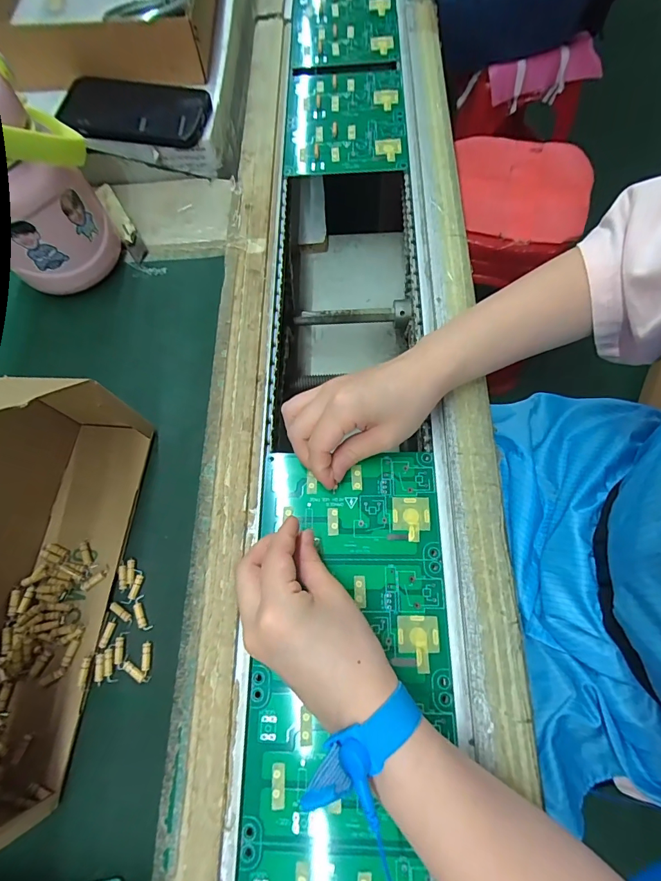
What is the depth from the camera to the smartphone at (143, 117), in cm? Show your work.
Opposite edges: (61, 104), (208, 121)
Actual span across the line of sight ≈ 14.9 cm
Apparent span = √((208 - 61)² + (121 - 104)²) = 148 px
Focal length ≈ 410 px
Distance from the camera = focal length · actual span / apparent span = 410 · 14.9 / 148 = 41.3 cm
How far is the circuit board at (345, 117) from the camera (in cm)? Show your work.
Opposite edges: (286, 125), (405, 125)
Actual span across the line of sight ≈ 13.8 cm
Apparent span = 405 - 286 = 119 px
Distance from the camera = focal length · actual span / apparent span = 410 · 13.8 / 119 = 47.5 cm
